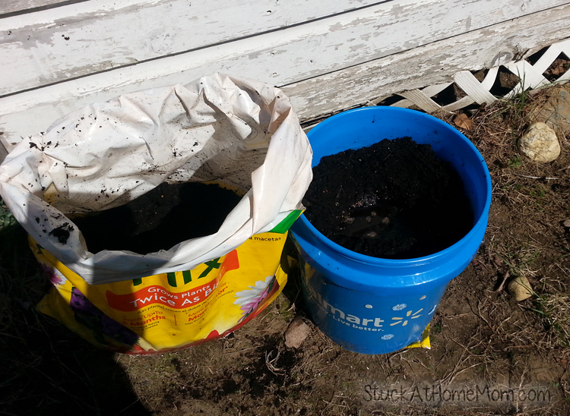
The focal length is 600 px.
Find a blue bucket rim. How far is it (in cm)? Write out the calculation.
Position in the image: (414, 260)
Endpoints: (352, 260), (463, 135)
Span in the image = √((463 − 352)² + (260 − 135)²) = 167 px
Physical span ≈ 23.6 cm
Distance from the camera = focal length × physical span ÷ span in the image = 600 × 23.6 ÷ 167 = 84.8 cm
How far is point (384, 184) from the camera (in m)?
1.07
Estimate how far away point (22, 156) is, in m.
0.83
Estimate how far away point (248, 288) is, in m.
1.00
